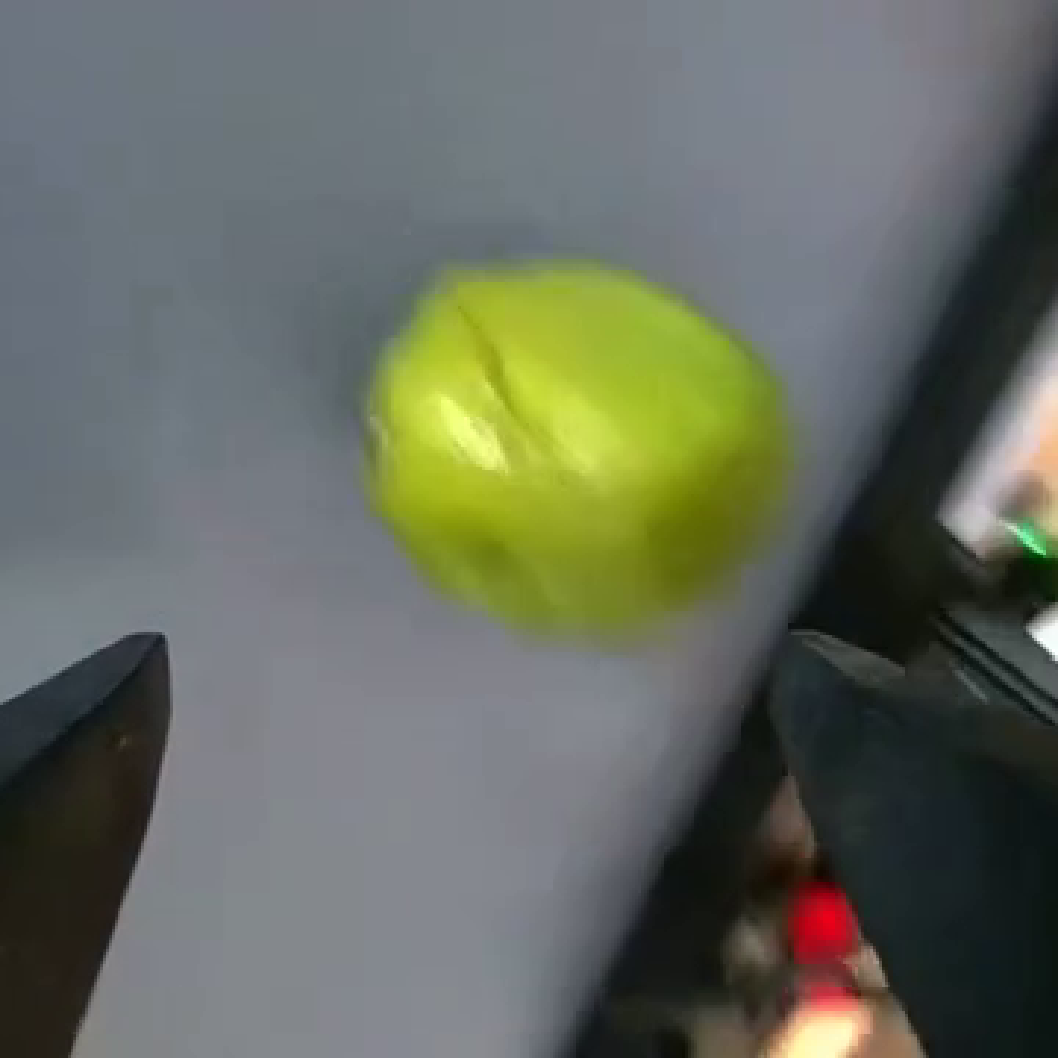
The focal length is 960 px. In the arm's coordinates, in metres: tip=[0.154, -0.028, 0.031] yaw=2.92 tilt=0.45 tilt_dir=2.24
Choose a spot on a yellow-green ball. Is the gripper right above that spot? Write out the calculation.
Yellow-green ball: pixel (574, 442)
Spot straight below the gripper: (420, 563)
Offset right in the image ≈ 0.017 m
Offset up in the image ≈ 0.021 m
Image right, in the arm's axes = (cos(yaw), sin(yaw)) = (cos(2.92), sin(2.92)) = (-0.976, 0.220)
Image up, in the arm's axes = (-sin(yaw), cos(yaw)) = (-0.220, -0.976)
Move = offset right · image right + offset up · image up = 0.017 · (-0.976, 0.220) + 0.021 · (-0.220, -0.976) = (-0.021, -0.017) m
Goal = tip + move = (0.154, -0.028) + (-0.021, -0.017) = (0.133, -0.045) m
Distance to move = √((-0.021)² + (-0.017)²) = 0.027 m
Lined up (within 0.02 m)? 0.027 ≥ 0.02, so no
